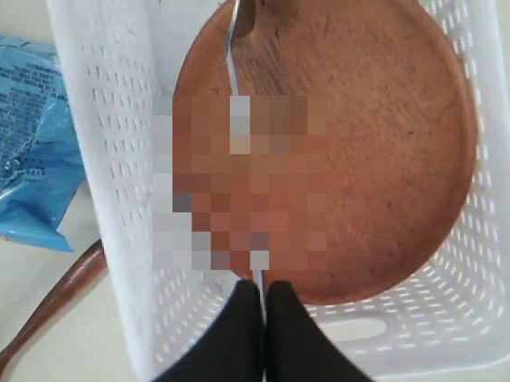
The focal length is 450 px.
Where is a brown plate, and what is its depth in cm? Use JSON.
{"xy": [371, 137], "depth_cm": 19.6}
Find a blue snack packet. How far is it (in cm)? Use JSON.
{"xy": [15, 137], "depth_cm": 21.3}
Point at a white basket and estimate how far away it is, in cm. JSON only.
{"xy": [108, 137], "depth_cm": 18.2}
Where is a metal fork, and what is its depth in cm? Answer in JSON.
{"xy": [233, 80], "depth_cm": 22.4}
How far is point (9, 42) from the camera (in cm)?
24.9
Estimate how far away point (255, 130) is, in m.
0.221
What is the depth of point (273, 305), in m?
0.100
